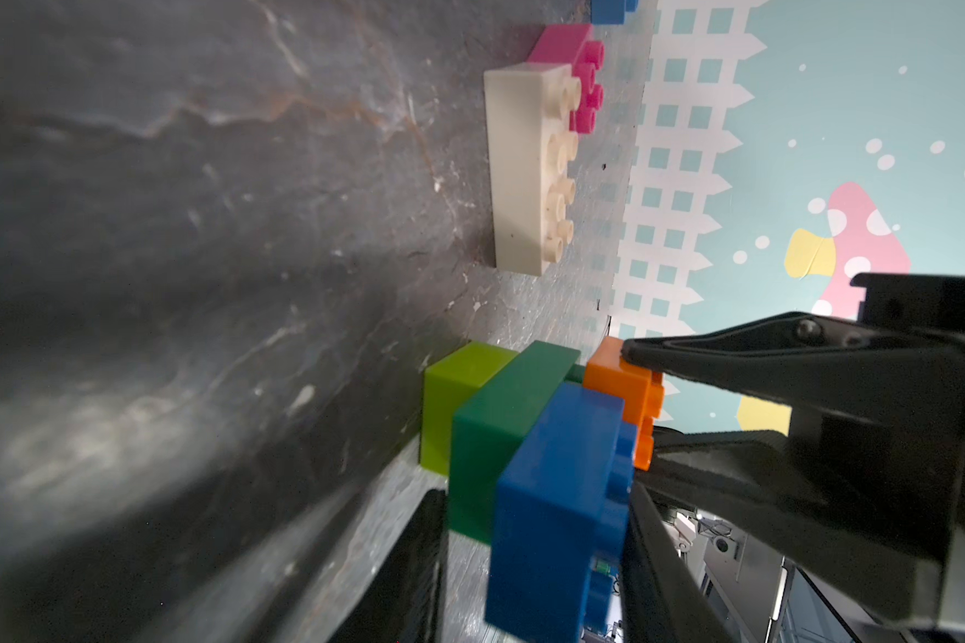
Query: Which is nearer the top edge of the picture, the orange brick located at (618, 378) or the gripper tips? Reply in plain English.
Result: The orange brick located at (618, 378) is closer to the top edge than the gripper tips.
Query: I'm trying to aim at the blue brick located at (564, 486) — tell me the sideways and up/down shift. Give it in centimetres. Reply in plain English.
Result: 0.8 centimetres to the right and 1.8 centimetres up, roughly.
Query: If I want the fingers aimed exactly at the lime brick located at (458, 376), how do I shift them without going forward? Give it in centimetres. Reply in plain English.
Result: Approximately 2.1 centimetres to the left and 2.0 centimetres up.
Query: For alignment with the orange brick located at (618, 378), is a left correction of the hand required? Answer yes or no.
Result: no
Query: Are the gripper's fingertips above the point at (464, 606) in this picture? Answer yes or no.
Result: Yes.
